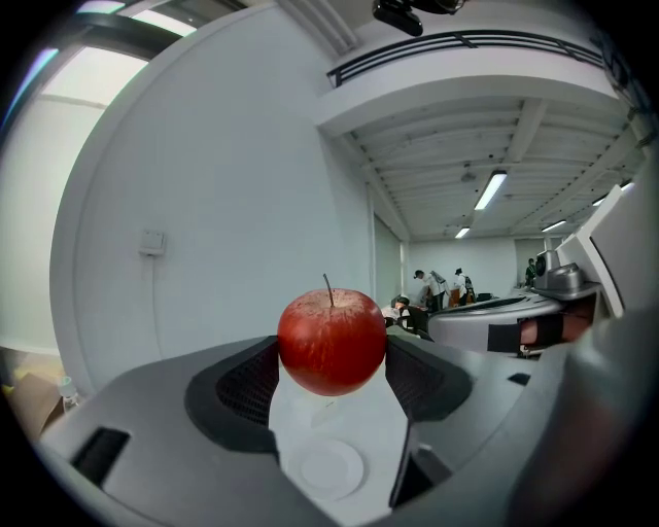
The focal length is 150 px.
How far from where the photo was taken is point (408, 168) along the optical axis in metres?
1.827

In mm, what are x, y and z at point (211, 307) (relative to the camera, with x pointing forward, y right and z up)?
(486, -451, -168)

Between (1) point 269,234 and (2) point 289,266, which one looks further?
(2) point 289,266

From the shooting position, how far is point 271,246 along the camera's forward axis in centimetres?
73.2

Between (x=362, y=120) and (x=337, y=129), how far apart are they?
22.4 centimetres

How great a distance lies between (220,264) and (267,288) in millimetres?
245

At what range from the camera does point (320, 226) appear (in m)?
1.074

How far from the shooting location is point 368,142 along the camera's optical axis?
57.72 inches

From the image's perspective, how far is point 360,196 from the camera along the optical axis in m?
1.760

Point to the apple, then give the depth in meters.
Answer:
(333, 341), 0.071 meters

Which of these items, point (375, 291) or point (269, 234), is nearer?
point (269, 234)

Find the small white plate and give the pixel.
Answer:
(331,468)

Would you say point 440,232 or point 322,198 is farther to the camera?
point 440,232

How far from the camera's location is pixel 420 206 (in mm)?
2978

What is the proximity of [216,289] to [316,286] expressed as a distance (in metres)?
0.615

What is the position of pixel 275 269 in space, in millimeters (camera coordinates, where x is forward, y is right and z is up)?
(749, -282, -32)

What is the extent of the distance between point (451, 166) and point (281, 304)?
100.85 inches

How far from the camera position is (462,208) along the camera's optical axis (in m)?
2.745

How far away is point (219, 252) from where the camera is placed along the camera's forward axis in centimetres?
52.4
